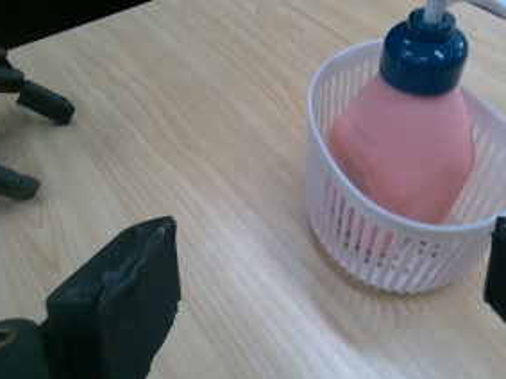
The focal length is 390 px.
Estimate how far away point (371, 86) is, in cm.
19.5
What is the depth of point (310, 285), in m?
0.248
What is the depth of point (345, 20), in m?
0.437
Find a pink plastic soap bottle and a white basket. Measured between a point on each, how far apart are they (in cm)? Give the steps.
Pink plastic soap bottle: at (403, 149), depth ≈ 18.9 cm
White basket: at (404, 254), depth ≈ 19.1 cm
Offset across the image ≈ 5.2 cm
Depth offset = 19.1 − 18.9 = 0.2 cm
Distance = √(offset across the image² + depth offset²) = √(5.2² + 0.2²) = 5.2 cm
